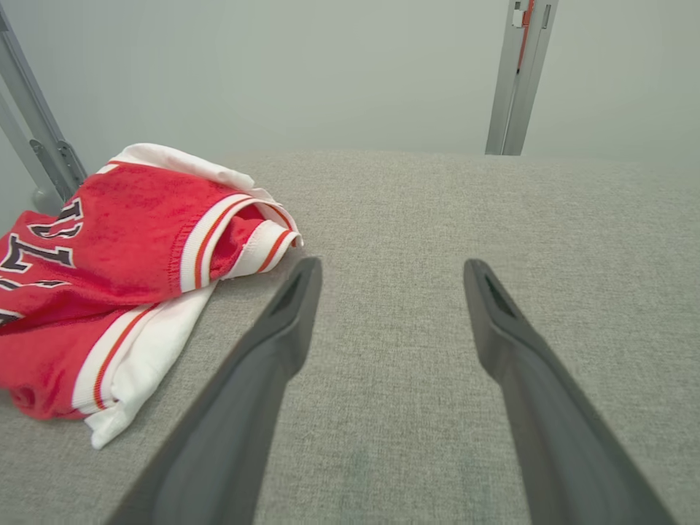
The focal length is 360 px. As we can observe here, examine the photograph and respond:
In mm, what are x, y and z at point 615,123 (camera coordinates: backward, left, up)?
(-599, -492, 258)

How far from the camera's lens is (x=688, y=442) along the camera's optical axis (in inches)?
5.73

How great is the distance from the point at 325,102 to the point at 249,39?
171mm

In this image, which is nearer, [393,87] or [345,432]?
[345,432]

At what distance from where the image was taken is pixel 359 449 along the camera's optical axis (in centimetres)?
16.3

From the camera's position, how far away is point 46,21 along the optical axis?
0.693 meters

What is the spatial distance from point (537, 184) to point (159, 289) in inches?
12.74

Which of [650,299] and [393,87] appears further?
[393,87]

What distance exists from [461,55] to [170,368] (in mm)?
640

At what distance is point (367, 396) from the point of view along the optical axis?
179 mm

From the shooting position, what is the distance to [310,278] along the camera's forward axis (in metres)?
0.095

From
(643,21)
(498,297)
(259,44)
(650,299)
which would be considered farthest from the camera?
(259,44)

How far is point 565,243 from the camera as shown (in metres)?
0.249

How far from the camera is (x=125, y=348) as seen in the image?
193mm

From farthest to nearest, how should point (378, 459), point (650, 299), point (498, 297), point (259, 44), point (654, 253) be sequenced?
point (259, 44), point (654, 253), point (650, 299), point (378, 459), point (498, 297)

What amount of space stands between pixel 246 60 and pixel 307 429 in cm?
70.6

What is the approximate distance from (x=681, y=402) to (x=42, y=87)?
3.756 feet

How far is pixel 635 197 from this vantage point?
29.3 centimetres

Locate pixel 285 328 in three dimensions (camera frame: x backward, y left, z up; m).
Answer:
(-0.080, 0.014, -0.014)

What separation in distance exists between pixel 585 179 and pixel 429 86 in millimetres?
398

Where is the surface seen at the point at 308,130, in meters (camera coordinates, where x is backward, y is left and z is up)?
(-0.738, 0.084, 0.276)

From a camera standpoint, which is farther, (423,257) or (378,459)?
(423,257)

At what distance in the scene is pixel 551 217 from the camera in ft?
0.902
